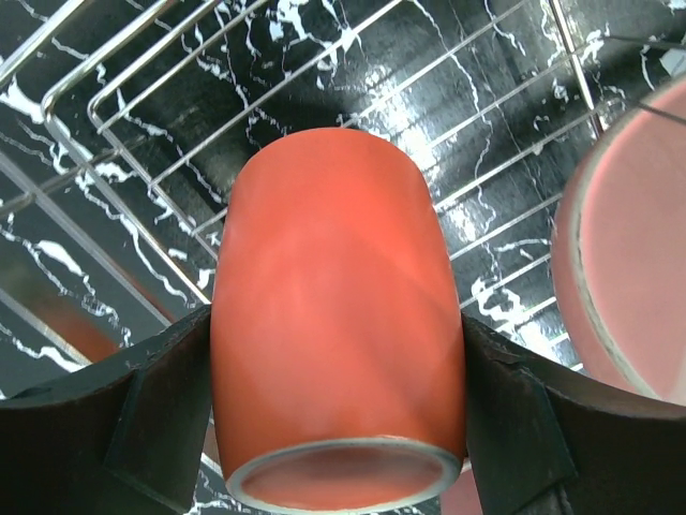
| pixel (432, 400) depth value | 93 mm |
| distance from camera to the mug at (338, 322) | 94 mm |
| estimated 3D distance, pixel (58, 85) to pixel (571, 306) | 249 mm |
